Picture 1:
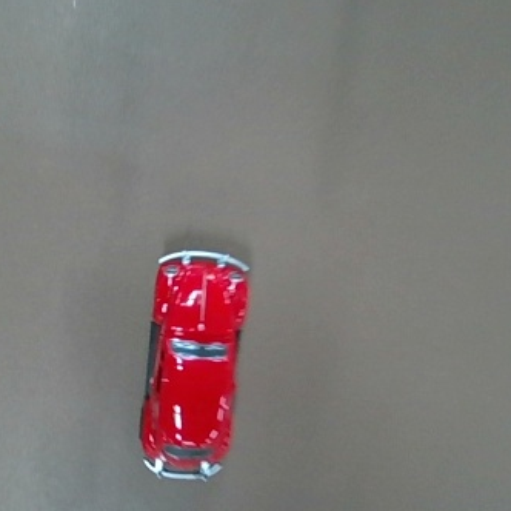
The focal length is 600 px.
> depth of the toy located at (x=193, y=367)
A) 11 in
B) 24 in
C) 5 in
A)
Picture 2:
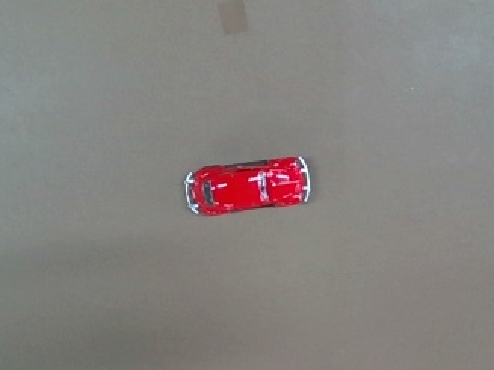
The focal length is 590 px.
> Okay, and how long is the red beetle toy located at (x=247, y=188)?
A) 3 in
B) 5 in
B)
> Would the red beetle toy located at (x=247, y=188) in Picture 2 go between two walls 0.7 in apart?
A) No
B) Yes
A)
